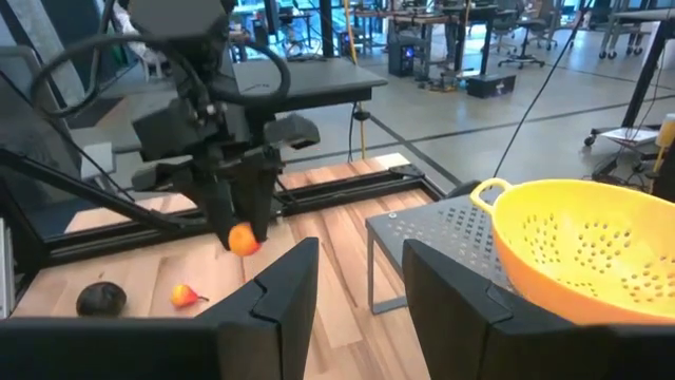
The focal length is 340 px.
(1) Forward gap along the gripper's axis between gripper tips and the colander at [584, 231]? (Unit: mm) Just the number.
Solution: 176
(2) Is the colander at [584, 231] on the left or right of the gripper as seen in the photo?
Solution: right
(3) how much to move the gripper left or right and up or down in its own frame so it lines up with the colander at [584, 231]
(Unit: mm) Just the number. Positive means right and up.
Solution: (213, -84)
